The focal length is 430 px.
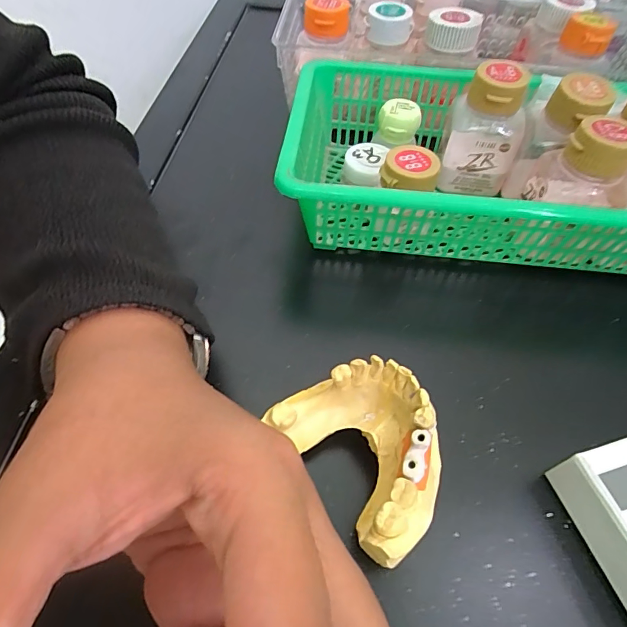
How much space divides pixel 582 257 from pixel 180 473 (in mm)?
236

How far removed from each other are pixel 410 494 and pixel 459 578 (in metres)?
0.042

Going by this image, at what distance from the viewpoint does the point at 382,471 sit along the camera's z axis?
17.0 centimetres

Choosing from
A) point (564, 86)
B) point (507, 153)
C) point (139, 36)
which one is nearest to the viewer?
point (564, 86)

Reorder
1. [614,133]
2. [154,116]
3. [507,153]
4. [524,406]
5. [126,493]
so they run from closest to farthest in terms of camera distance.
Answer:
[126,493]
[614,133]
[507,153]
[524,406]
[154,116]

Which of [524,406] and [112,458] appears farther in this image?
[524,406]

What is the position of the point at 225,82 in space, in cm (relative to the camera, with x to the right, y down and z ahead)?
(-9.5, -24.7, 46.5)

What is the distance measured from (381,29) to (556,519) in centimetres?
29.1

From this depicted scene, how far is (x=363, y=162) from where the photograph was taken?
0.841ft

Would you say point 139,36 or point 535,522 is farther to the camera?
point 139,36

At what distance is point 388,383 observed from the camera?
17.4 cm

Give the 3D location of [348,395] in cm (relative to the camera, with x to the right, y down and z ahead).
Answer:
(1.4, 3.4, 18.2)

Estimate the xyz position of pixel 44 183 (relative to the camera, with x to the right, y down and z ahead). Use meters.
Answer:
(-0.111, -0.054, 0.179)

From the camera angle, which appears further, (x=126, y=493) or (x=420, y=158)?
(x=420, y=158)

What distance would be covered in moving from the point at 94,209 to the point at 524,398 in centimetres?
26.6

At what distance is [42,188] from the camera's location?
177 millimetres

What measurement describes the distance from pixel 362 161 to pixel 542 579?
0.220 metres

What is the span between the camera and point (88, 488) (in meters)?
0.093

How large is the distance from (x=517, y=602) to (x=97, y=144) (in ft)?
0.847

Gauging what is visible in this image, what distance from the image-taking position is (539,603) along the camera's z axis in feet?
0.521

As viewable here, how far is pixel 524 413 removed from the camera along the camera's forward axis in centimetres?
28.3

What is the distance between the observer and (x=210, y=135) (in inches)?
19.79

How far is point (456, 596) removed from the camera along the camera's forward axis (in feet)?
0.523
